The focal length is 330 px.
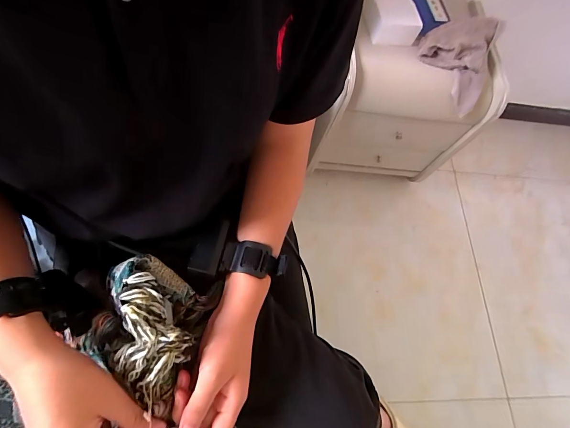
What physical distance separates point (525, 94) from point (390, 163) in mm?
461

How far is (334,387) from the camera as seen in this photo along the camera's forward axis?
353 mm

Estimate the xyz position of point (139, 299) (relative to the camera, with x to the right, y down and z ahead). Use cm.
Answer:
(-12.8, 7.5, 28.6)

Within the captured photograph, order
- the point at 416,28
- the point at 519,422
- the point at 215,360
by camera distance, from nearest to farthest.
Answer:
the point at 215,360, the point at 416,28, the point at 519,422

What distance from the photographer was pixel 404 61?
0.85 meters

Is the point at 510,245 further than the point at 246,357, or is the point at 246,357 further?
the point at 510,245

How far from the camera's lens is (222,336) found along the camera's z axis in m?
0.30

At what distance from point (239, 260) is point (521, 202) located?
1.36 meters

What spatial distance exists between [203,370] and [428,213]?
43.93 inches

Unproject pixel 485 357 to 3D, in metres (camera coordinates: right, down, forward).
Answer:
(0.642, 0.460, 1.044)

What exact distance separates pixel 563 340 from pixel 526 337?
295 millimetres

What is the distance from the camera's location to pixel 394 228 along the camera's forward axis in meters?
1.17

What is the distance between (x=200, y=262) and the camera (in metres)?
0.35

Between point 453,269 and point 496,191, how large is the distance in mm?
416

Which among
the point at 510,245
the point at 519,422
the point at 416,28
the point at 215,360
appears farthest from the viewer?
the point at 510,245

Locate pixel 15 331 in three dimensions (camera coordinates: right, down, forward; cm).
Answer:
(-20.9, 9.0, 25.2)

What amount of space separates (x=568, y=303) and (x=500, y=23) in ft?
3.53

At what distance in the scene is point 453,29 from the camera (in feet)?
2.57

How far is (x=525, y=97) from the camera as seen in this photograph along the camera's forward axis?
3.350ft

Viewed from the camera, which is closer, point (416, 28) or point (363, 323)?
point (416, 28)

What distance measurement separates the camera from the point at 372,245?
1136 millimetres

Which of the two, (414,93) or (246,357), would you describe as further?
(414,93)

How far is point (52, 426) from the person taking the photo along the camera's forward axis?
234 mm
